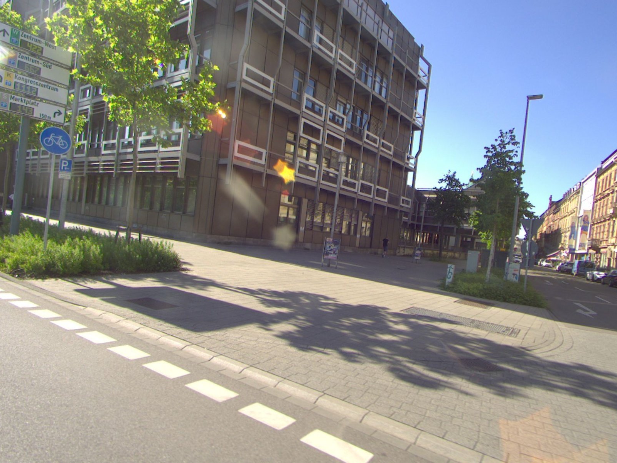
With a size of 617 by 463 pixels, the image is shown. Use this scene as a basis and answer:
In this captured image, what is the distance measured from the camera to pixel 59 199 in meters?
35.0

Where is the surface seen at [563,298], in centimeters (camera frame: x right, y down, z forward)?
(1199, 303, 1717)

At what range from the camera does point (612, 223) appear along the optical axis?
154ft

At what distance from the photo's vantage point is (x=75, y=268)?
888 cm

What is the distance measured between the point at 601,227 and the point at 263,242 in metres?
53.9

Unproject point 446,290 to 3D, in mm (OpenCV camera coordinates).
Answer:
(5046, 2075, 13614)

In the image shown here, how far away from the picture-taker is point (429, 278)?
18312 millimetres

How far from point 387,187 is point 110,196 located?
73.0ft

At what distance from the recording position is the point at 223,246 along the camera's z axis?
2087 cm

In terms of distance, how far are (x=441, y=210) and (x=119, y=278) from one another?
32.4m

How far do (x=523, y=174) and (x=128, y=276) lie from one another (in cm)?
1306

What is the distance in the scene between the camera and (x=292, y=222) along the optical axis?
26.6 meters

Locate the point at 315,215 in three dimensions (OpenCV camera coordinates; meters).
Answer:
(0.53, -1.14, 28.16)

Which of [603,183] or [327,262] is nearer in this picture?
[327,262]

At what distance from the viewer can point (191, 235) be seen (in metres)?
21.4

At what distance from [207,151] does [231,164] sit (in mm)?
1729

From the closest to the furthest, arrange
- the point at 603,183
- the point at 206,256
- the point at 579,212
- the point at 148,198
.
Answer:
the point at 206,256 < the point at 148,198 < the point at 603,183 < the point at 579,212

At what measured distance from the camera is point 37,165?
34755mm

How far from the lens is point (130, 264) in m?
9.96

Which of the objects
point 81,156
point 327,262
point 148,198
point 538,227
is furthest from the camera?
point 81,156

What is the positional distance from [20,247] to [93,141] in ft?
82.9

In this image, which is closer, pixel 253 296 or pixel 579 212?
pixel 253 296

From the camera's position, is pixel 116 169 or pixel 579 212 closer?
pixel 116 169
